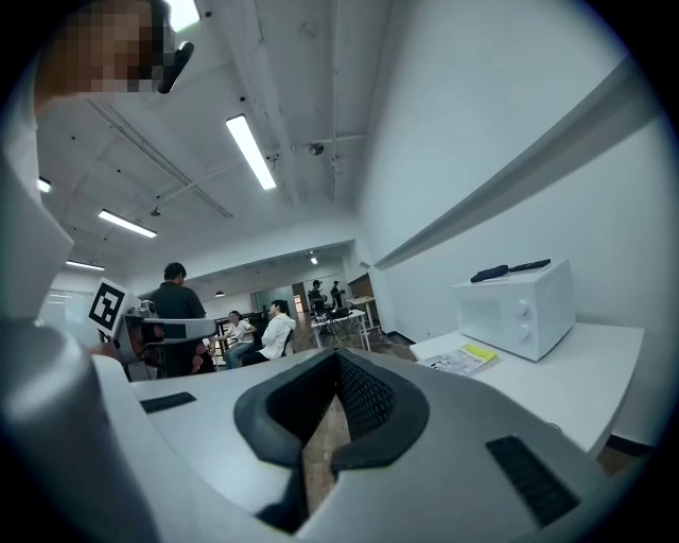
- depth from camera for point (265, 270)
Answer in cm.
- It's about 451.6 cm away.
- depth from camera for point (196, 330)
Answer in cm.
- It's about 16.8 cm away.
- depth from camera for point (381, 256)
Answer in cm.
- It's about 260.7 cm away.
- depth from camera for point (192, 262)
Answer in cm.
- It's about 309.2 cm away.
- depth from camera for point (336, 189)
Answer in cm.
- It's about 314.3 cm away.
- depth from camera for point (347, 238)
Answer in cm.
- It's about 337.7 cm away.
